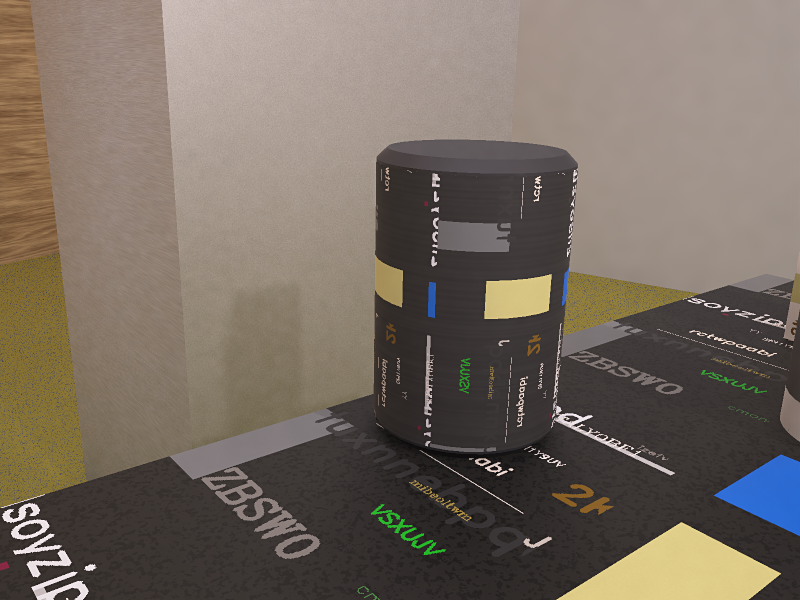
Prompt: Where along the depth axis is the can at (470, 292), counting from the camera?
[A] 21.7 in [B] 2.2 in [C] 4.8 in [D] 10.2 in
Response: D

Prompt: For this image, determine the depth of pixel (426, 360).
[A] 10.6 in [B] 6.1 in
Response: A

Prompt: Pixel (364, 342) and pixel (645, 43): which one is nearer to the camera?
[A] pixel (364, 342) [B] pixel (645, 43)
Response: A

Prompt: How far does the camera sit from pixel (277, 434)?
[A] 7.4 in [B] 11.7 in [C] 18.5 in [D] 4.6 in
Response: B

